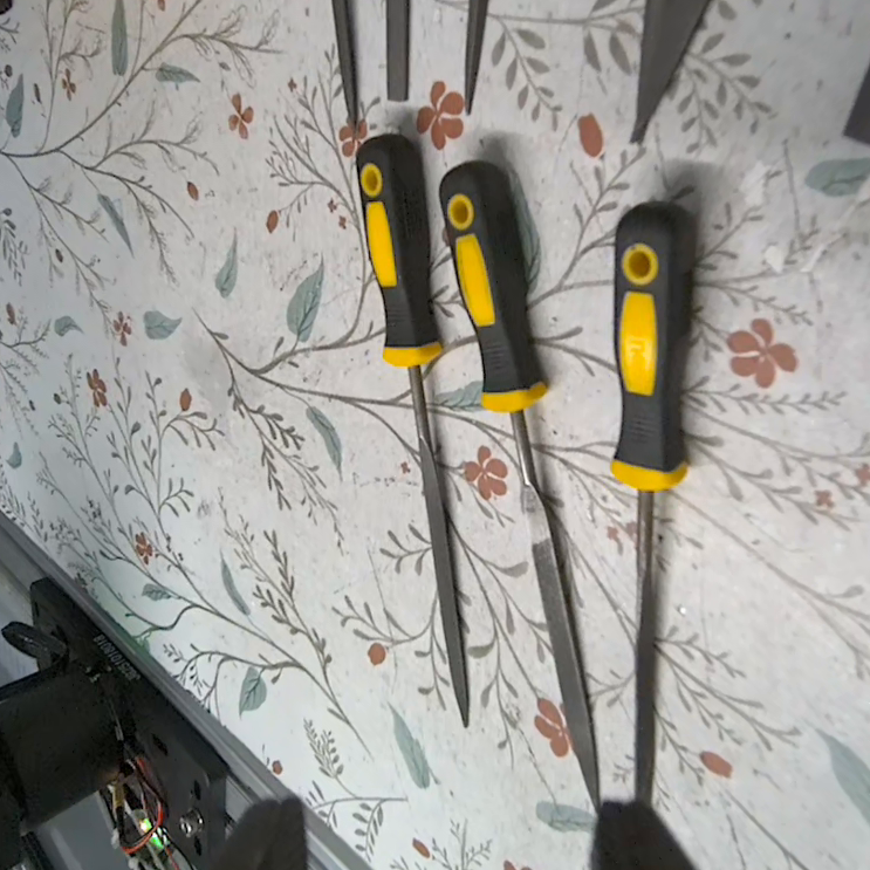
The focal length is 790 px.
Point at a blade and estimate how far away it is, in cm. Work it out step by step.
Location: (432, 481)
Endpoints: (417, 367), (463, 725)
Size in the image = √((463 - 417)² + (725 - 367)²) = 361 px
True size ≈ 11.3 cm
Depth = focal length × true size / size in the image = 790 × 11.3 / 361 = 24.7 cm
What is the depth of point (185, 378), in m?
0.336
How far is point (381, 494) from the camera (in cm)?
26.8
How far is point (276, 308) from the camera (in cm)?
28.5
